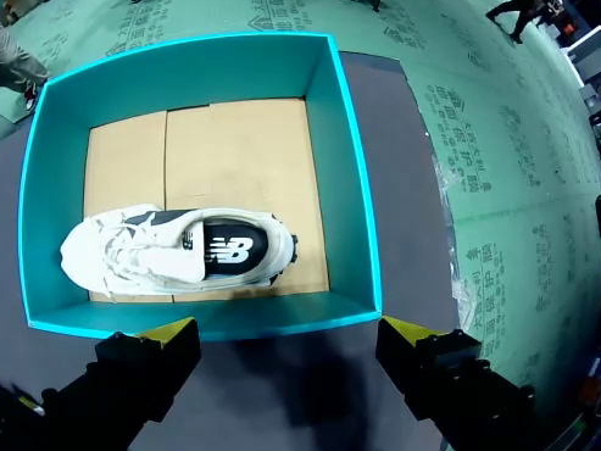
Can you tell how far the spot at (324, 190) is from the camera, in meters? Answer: That's 0.325 meters.
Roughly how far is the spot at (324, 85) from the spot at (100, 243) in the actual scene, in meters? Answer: Around 0.305 meters.
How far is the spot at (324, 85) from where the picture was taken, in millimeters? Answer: 273 millimeters from the camera.
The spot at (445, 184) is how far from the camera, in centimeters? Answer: Approximately 130.8 centimeters.
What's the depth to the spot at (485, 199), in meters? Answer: Maybe 1.369 meters.
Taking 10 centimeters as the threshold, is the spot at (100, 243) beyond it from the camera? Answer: yep
